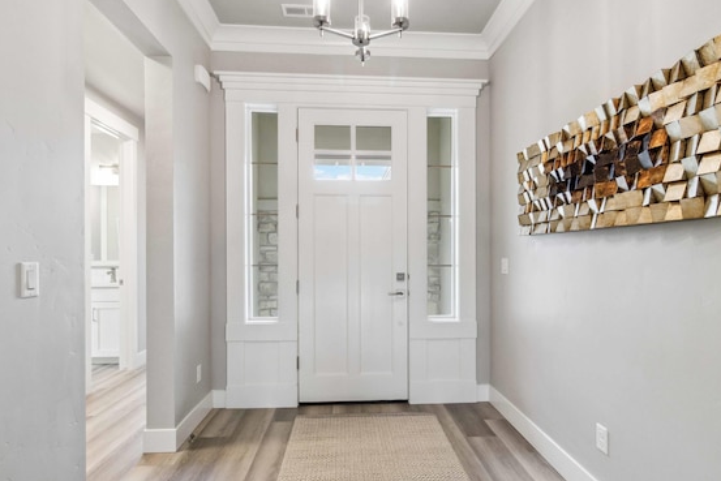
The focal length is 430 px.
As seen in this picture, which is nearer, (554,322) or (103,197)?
(554,322)

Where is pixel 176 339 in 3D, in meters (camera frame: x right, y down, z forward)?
(-1.10, 0.60, 2.62)

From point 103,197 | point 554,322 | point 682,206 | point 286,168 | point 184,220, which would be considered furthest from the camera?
point 103,197

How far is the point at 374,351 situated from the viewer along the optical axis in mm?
3365

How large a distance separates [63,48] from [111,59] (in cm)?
205

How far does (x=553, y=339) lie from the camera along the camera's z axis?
93.2 inches

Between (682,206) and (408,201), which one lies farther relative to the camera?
(408,201)

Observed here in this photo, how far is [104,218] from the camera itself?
5062 millimetres

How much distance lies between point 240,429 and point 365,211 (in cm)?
178

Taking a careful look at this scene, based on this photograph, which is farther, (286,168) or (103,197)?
(103,197)

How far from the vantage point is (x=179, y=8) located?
271 centimetres

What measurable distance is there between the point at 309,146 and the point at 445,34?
1359 millimetres

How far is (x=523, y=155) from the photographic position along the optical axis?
270 cm

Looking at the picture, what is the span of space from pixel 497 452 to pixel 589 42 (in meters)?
2.27

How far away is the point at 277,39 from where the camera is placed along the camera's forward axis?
3.29 m

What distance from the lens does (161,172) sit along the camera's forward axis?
2.58 m

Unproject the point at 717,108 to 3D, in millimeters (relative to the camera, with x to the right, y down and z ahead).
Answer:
(1046, -385, 1237)

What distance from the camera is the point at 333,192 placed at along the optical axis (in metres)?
3.36

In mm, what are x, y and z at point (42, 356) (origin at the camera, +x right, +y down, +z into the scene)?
(-1057, 386, 1459)

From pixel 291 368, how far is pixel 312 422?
48cm

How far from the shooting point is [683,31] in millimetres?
1456

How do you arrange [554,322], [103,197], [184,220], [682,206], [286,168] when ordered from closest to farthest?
[682,206] < [554,322] < [184,220] < [286,168] < [103,197]

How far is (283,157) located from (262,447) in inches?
80.1
